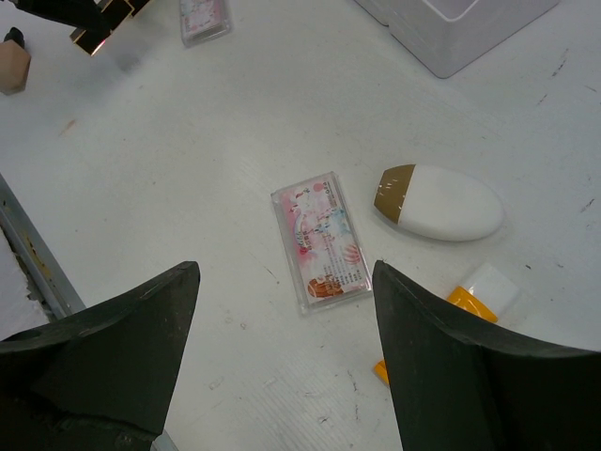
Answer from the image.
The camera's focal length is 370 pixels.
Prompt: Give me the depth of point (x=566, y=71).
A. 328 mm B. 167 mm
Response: A

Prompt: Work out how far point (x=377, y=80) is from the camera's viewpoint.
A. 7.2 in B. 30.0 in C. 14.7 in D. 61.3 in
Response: C

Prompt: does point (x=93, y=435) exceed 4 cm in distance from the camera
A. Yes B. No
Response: A

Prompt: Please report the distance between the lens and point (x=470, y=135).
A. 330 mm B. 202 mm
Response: A

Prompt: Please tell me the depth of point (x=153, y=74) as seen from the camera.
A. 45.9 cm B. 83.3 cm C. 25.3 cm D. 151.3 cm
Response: A

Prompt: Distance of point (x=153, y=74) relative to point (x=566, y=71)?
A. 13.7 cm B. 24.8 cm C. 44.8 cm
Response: C

